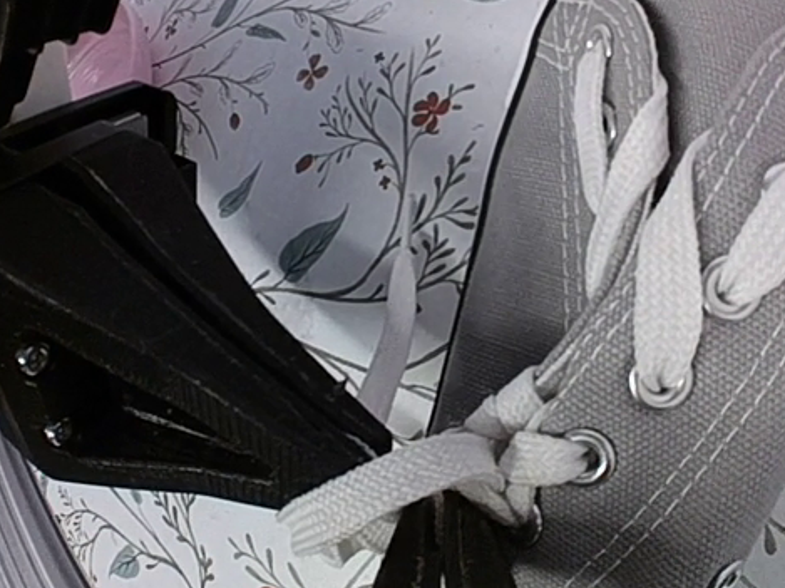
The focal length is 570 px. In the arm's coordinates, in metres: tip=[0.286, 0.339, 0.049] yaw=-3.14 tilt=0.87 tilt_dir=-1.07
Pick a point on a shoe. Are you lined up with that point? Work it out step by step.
Shoe: at (651, 357)
Spot straight below the gripper: (443, 520)
Error right in the image ≈ 0.040 m
Error up in the image ≈ 0.026 m
Image right, in the arm's axes = (cos(yaw), sin(yaw)) = (cos(-3.14), sin(-3.14)) = (-1.000, -0.002)
Image up, in the arm's axes = (-sin(yaw), cos(yaw)) = (0.002, -1.000)
Move = error right × image right + error up × image up = 0.040 × (-1.000, -0.002) + 0.026 × (0.002, -1.000) = (-0.040, -0.026) m
New position = tip + move = (0.286, 0.339) + (-0.040, -0.026) = (0.246, 0.313) m
Length of the move = √((-0.040)² + (-0.026)²) = 0.048 m
Lined up (within 0.02 m)? 0.048 ≥ 0.02, so no
